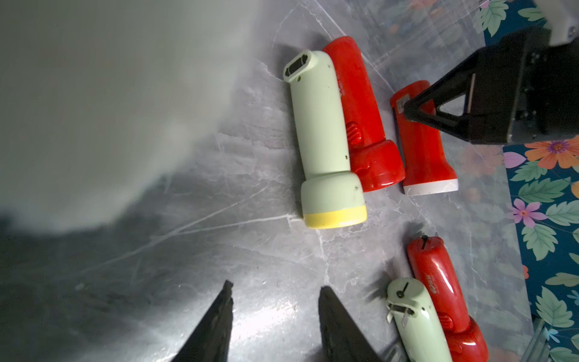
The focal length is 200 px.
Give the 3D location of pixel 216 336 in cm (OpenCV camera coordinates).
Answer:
(-2.2, 5.0, 7.0)

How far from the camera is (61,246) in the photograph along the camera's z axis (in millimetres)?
95

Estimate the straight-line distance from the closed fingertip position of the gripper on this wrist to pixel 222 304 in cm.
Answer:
2.8

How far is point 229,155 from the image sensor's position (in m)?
0.14

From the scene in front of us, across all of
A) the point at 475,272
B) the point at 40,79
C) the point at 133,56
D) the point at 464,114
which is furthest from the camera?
the point at 475,272

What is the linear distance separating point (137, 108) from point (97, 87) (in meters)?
0.02

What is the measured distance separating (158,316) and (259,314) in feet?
0.20

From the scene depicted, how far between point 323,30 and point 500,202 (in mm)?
480

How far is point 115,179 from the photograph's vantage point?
108mm

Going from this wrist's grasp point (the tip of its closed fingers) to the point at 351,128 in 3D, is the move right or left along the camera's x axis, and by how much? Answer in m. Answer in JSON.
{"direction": "right", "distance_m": 0.055}

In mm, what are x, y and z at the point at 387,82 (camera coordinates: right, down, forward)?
(131, -114, 247)

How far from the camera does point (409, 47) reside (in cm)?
28.4

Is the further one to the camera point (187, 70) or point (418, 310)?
point (418, 310)

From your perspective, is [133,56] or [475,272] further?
[475,272]

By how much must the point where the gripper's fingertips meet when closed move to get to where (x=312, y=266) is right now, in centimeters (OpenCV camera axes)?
(2.7, 1.4, 7.0)

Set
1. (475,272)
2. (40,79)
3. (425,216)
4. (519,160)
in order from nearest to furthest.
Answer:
(40,79) → (425,216) → (475,272) → (519,160)

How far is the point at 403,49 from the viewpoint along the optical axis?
0.902 ft

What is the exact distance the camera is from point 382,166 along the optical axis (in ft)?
0.51

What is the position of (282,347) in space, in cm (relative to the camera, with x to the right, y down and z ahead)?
(0.2, 11.1, 14.5)

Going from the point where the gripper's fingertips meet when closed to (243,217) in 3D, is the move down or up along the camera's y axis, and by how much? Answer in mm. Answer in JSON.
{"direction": "up", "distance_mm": 27}

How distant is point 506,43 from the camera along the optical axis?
0.13 m

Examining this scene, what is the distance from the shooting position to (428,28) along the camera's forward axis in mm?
323

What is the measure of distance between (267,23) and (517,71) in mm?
179

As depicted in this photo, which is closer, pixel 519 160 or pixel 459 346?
pixel 459 346

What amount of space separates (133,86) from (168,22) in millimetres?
48

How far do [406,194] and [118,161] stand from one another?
267 millimetres

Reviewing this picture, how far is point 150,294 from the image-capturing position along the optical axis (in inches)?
4.34
